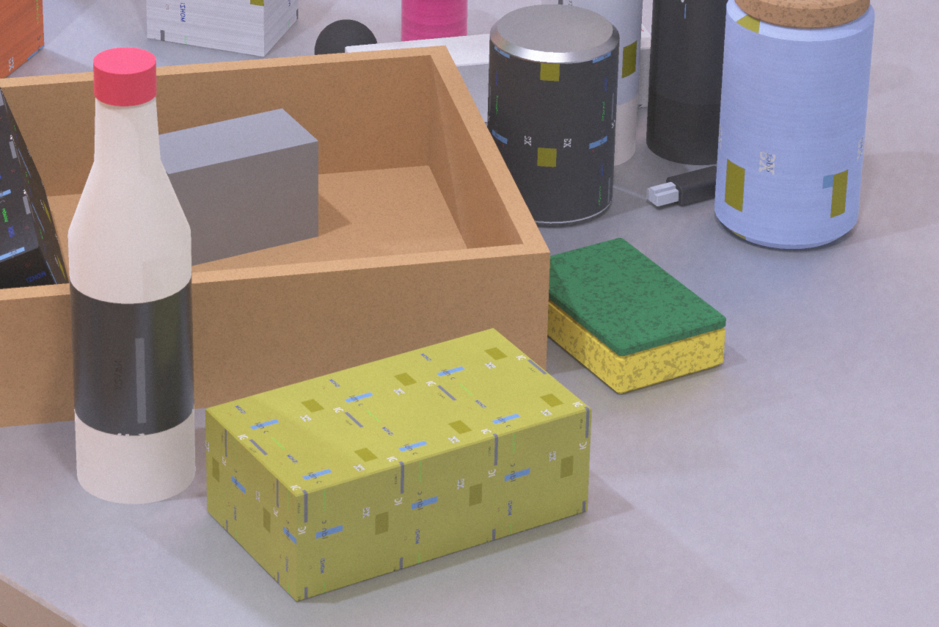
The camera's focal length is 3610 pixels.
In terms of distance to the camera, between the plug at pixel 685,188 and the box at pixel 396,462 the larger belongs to the plug.
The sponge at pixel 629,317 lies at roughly 1.93 metres from the camera.
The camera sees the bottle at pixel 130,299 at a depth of 1.76 metres.
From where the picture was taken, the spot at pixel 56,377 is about 1.87 metres away.
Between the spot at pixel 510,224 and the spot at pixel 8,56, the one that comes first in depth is the spot at pixel 510,224.
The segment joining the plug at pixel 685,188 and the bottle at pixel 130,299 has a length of 0.46 metres.
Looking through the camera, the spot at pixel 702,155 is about 2.15 metres away.
